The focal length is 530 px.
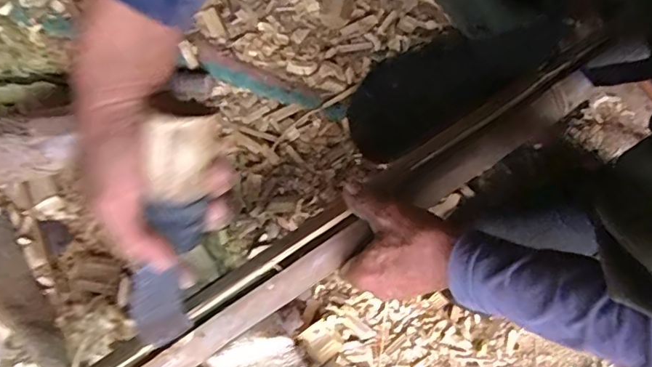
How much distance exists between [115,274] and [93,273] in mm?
21

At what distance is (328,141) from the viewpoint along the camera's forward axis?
602 millimetres

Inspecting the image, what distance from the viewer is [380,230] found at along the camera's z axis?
1.471 feet

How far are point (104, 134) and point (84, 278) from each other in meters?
0.29

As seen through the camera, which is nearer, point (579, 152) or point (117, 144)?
point (117, 144)

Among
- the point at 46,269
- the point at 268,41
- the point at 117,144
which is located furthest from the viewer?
the point at 268,41

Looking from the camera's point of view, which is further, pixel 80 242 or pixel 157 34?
pixel 80 242

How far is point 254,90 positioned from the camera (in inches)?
24.22

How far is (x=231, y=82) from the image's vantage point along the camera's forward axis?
614mm

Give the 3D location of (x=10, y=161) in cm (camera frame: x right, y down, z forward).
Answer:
(-31.0, -2.0, 54.8)

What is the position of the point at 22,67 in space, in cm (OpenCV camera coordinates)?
(-34.0, -12.9, 63.1)

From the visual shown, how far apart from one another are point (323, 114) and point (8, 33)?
37.5 cm

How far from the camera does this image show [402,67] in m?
0.61

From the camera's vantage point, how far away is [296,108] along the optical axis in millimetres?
609

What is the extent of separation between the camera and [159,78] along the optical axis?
1.158 ft

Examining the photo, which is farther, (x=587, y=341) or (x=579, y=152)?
(x=579, y=152)

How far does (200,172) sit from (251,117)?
0.26 m

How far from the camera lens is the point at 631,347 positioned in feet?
1.03

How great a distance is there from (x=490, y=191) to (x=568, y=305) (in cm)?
24.1

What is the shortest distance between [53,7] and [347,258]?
458 millimetres

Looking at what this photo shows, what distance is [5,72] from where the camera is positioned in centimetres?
63.0

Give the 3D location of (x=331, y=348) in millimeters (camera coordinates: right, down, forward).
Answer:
(6, 171, 542)

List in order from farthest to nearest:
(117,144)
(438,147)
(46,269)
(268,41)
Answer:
(268,41), (46,269), (438,147), (117,144)
